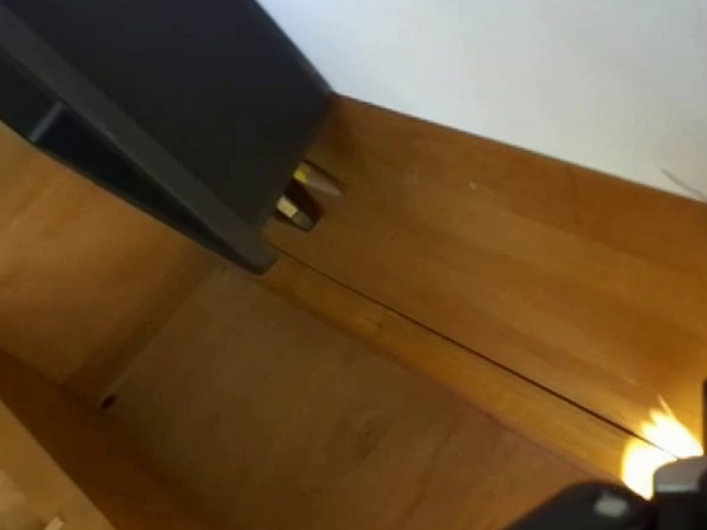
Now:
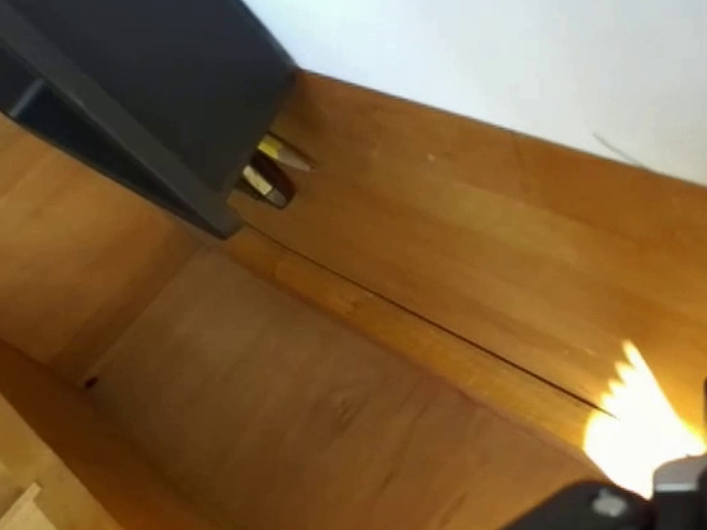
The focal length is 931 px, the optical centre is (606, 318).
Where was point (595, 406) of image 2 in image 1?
[633, 433]
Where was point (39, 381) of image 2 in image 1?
[57, 403]
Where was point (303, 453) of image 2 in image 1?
[327, 476]
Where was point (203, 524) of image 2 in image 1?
out of view
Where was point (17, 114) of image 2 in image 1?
[36, 138]
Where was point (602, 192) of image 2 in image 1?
[667, 227]
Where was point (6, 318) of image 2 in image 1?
[23, 339]
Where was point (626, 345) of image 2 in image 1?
[671, 377]
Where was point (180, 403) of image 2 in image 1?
[199, 424]
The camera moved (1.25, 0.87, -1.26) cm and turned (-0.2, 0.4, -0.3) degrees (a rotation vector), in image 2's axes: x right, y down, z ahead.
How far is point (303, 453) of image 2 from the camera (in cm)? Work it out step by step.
In image 1: (327, 476)
Lens distortion: small
With the camera's turn undone = (327, 476) rotated by (0.2, -0.4, 0.3) degrees = (319, 472)
Shift in y = 472 - 453 = 19 px
Pixels from centre = 472 - 318 = 154 px
Depth = (focal length · move down - pixels from centre · move ahead) / shift = (931 · 0.87 - 154 · (-1.26)) / 19 = (809.97 - (-194.04)) / 19 = 1004.01 / 19 = 52.8 cm
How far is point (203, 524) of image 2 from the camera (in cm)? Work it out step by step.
In image 1: out of view, so can't triangulate
Depth ≈ 45.8 cm
